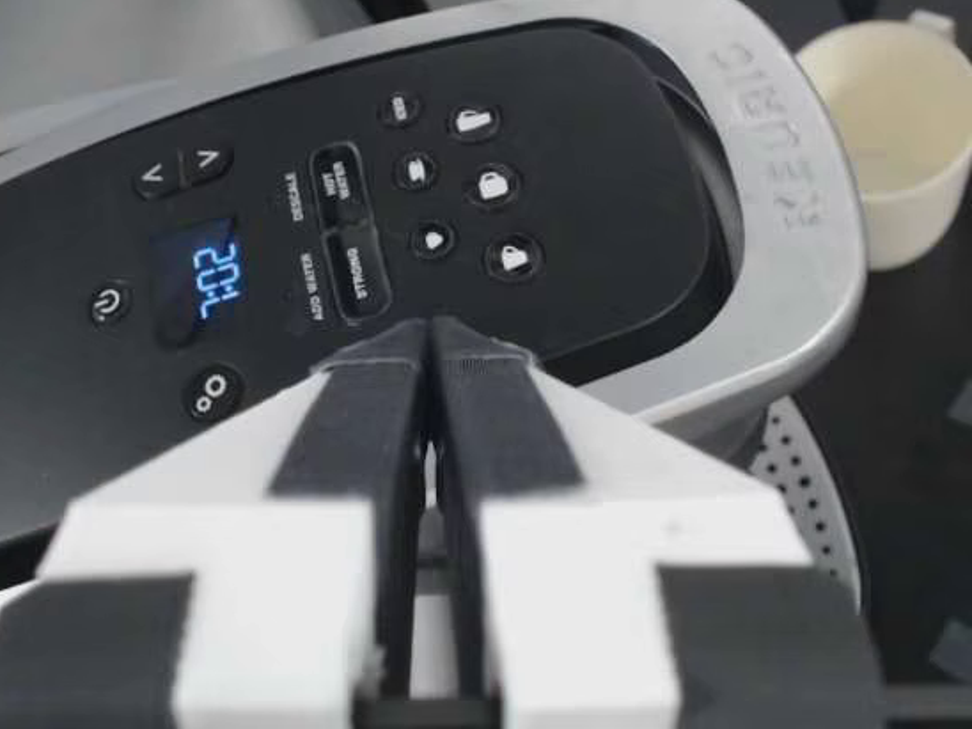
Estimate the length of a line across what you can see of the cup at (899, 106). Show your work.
Real size: about 8.7 cm
Opposite edges: (870, 21), (943, 232)
Size in pixels = sqrt((943 - 870)^2 + (232 - 21)^2) = 223 px
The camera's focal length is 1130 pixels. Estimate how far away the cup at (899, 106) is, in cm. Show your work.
Distance = focal length * real size / size in pixels = 1130 * 8.7 / 223 = 44.1 cm
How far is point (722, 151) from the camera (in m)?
0.214
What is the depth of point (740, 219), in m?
0.207
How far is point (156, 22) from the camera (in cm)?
27.1
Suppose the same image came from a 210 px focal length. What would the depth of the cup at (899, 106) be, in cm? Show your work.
Distance = focal length * real size / size in pixels = 210 * 8.7 / 223 = 8.2 cm
